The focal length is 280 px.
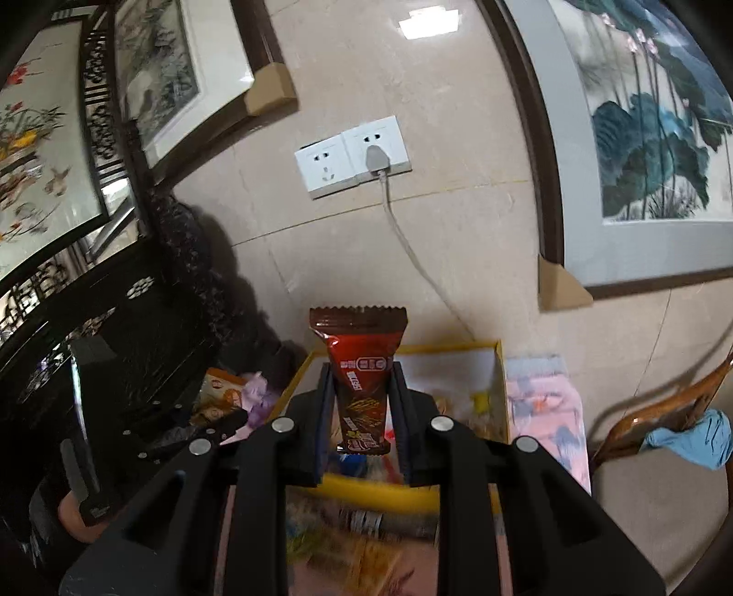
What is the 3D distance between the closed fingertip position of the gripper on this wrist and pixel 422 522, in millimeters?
275

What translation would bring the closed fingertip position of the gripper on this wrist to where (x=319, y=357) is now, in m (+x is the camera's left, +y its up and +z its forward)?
(0.081, -0.068, 0.372)

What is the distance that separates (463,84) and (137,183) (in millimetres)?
623

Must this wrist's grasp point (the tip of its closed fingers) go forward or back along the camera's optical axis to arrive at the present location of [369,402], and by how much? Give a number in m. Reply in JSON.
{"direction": "back", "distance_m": 0.020}

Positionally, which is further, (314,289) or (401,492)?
(314,289)

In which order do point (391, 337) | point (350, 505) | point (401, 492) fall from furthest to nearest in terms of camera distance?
point (350, 505), point (401, 492), point (391, 337)

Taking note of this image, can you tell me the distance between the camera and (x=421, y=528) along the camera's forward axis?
25.3 cm

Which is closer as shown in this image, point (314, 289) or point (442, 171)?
point (442, 171)

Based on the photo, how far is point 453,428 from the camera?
0.232ft

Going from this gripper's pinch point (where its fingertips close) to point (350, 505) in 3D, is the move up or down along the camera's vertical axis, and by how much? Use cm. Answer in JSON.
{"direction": "down", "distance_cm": 22.9}

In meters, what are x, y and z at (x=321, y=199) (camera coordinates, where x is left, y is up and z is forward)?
(0.069, 0.167, 0.442)

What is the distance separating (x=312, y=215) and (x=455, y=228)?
0.238 metres

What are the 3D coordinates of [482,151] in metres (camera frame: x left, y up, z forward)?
(-0.165, 0.207, 0.329)

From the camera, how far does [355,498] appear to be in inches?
11.13

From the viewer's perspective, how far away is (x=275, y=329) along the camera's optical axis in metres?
0.649

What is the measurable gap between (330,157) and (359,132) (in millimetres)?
61

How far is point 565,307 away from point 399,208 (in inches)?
11.93

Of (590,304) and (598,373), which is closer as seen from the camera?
(590,304)

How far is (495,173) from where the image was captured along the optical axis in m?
0.339

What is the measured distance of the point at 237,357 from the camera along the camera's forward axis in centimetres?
61.6

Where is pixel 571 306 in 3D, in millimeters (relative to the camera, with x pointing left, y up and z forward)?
(-320, -9, 347)

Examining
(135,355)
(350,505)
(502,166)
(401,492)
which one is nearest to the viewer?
(401,492)

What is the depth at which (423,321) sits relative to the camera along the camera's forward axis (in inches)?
20.06

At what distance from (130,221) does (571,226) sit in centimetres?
104.0

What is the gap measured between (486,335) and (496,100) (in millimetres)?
397

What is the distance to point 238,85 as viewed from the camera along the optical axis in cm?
34.2

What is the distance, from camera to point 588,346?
0.423m
